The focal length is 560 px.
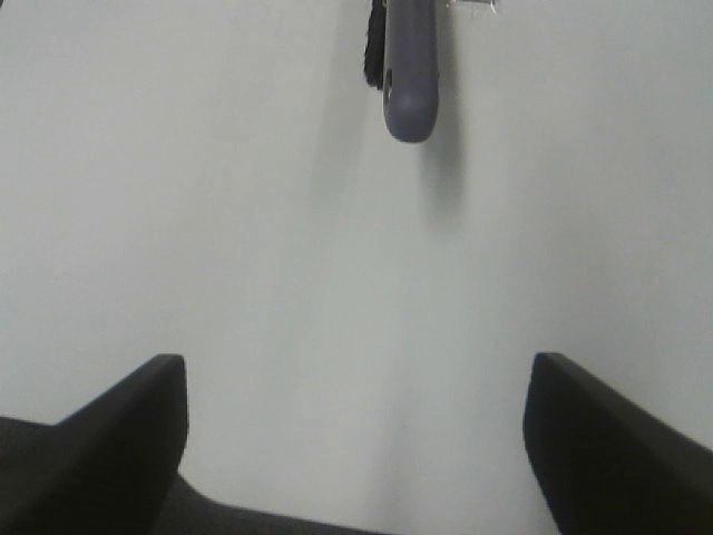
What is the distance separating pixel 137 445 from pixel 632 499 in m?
0.08

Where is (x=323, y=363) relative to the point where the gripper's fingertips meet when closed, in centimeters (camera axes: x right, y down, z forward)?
(-2.1, 4.0, 22.2)

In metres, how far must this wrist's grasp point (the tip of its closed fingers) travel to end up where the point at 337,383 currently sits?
0.22

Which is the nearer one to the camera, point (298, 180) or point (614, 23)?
point (298, 180)

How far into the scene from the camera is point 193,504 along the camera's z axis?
308mm

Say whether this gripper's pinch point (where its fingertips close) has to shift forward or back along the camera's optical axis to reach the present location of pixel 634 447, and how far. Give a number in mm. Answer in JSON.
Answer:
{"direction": "back", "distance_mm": 39}

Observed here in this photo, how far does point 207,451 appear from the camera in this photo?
32.0cm

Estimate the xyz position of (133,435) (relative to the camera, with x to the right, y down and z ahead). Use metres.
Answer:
(-0.037, 0.031, 0.093)

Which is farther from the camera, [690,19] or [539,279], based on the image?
[690,19]

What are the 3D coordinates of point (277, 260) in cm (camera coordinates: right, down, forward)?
(-5.2, 0.8, 36.9)

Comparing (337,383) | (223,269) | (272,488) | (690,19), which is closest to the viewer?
(272,488)

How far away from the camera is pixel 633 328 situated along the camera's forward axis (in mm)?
363

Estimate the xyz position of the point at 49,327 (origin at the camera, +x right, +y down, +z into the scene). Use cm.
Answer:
(-18.7, 4.8, 34.4)

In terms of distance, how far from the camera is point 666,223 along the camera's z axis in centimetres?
39.6

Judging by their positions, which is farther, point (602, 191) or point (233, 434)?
point (602, 191)

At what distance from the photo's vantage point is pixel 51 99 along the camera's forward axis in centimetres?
41.2

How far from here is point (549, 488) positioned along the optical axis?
0.361ft

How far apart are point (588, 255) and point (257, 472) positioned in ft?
0.83

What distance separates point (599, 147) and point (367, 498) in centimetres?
29.8

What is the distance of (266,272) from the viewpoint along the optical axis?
36.5 centimetres

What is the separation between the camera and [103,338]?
34.2 centimetres

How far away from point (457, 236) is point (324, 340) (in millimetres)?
116

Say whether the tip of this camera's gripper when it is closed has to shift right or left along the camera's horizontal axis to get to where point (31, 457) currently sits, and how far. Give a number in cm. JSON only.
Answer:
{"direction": "left", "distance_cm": 4.5}

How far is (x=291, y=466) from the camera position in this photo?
31.9 centimetres

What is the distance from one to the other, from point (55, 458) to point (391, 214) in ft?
1.05

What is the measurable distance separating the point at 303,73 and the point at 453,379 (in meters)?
0.26

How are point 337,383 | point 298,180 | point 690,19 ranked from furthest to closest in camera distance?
point 690,19, point 298,180, point 337,383
